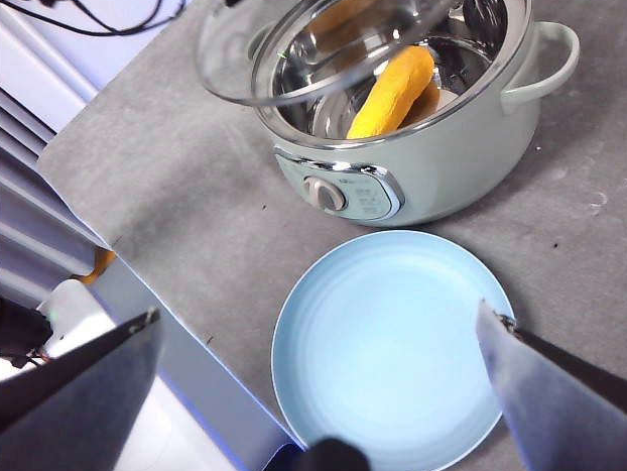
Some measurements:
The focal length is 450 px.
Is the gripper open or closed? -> It is open.
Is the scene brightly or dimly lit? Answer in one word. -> Brightly
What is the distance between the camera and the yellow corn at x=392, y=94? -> 0.416 m
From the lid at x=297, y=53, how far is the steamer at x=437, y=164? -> 0.202 m
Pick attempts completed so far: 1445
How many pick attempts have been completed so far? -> 1445 pick attempts have been completed so far.
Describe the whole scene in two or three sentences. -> A light blue plate sits on a grey surface, in front of a pale green electric pot with a dial. A clear lid is tilted over the pot, and a yellow item that looks like corn is inside it. The gripper's two fingers show at the lower left and right edges.
